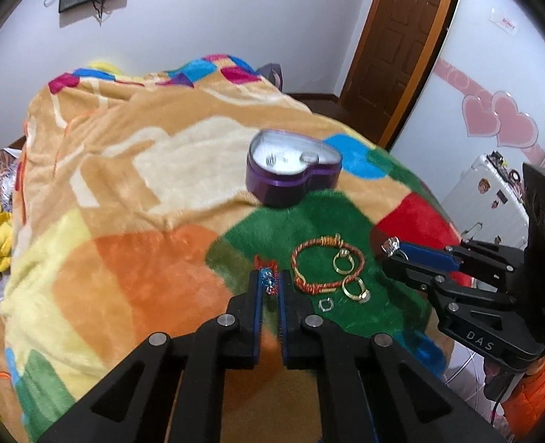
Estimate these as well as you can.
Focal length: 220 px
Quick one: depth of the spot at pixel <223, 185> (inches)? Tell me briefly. I'd say 8.6 inches.
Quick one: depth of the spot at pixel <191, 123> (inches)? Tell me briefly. I'd say 10.5 inches.
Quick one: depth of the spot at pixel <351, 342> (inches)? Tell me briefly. I'd say 2.8 inches.
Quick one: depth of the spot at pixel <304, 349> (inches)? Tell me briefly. I'd say 2.7 inches.
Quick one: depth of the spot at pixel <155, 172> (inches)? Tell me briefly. I'd say 8.3 inches.
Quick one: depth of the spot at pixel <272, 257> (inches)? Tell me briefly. I'd say 6.8 inches.
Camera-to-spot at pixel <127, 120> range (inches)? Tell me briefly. Looks like 9.6 inches.
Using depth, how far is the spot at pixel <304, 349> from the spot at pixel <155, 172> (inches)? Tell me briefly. Somewhere around 8.6 inches.
